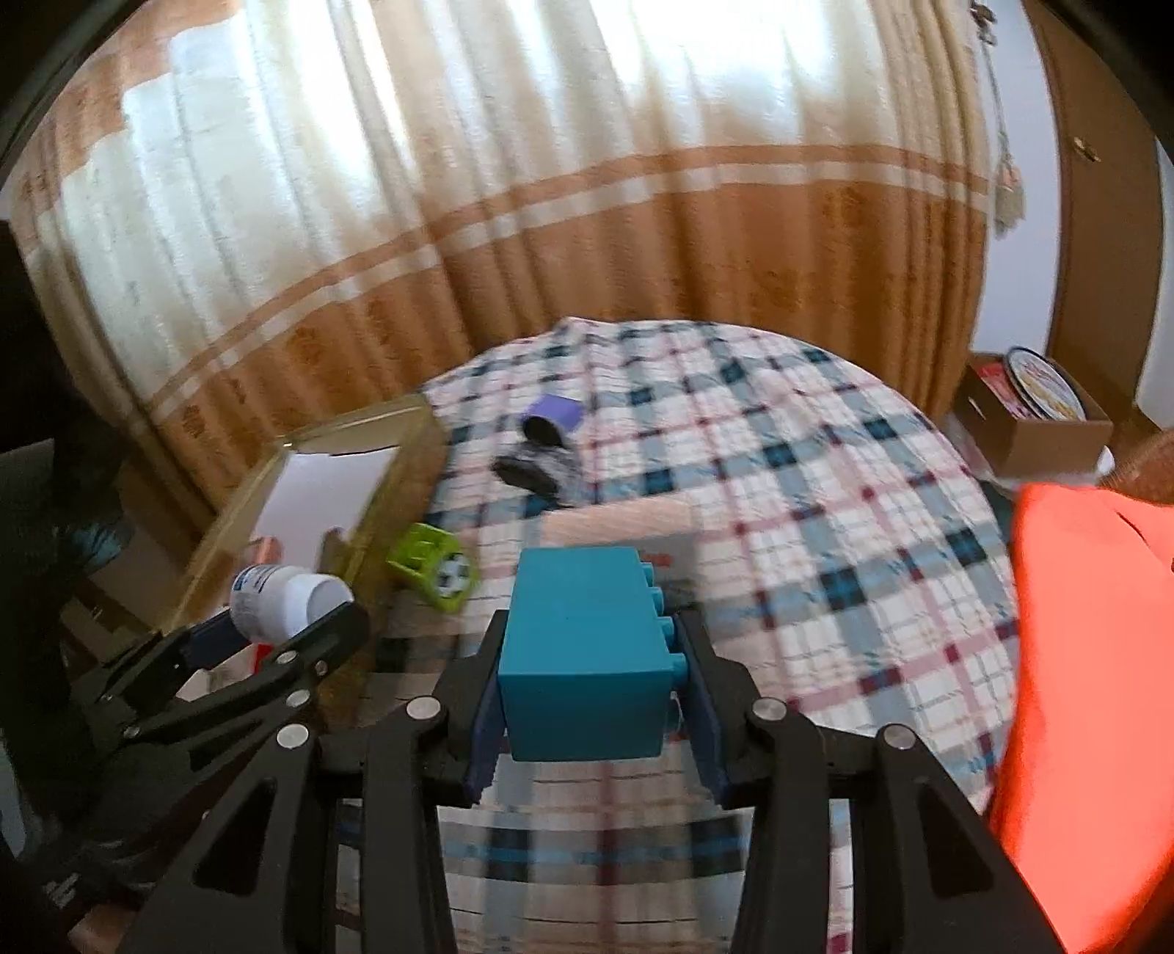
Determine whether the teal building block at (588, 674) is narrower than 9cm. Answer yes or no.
Yes.

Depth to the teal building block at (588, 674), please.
9.1cm.

